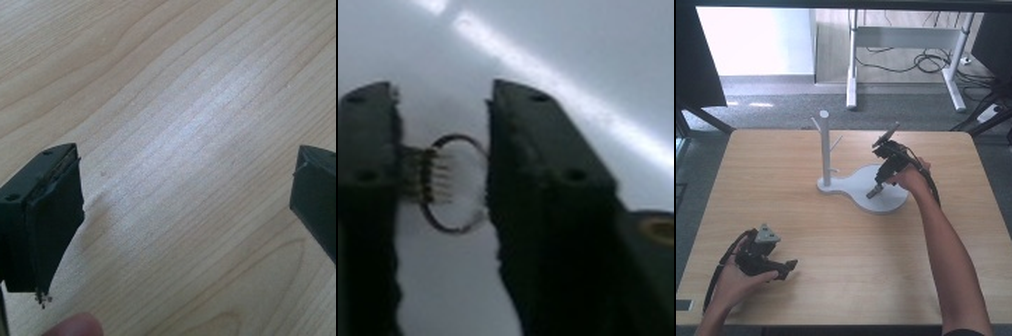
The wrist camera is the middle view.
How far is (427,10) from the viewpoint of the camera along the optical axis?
5.49 inches

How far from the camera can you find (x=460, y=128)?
0.466 ft

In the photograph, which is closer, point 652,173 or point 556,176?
point 556,176

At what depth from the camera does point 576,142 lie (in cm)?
9.0

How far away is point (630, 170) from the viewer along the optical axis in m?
0.146

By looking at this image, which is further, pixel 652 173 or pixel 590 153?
pixel 652 173

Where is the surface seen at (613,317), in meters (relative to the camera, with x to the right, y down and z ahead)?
(0.012, 0.018, 0.080)

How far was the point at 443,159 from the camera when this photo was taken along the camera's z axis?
0.142 m

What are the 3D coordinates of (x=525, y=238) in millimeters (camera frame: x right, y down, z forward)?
(2, 9, 86)

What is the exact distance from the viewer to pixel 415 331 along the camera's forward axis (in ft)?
0.468

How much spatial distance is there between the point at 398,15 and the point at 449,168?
0.037 meters

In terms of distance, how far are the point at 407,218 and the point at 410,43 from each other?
40 mm

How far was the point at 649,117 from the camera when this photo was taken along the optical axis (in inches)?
5.76

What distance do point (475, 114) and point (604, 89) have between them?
3.0 centimetres

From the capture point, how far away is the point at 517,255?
0.294 feet

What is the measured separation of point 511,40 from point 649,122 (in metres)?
0.036

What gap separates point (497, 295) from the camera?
14.4 centimetres

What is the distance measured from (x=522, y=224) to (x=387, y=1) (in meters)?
0.075

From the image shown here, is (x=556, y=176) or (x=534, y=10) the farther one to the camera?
(x=534, y=10)

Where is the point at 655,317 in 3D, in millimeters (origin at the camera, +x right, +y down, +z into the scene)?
(14, 14, 66)
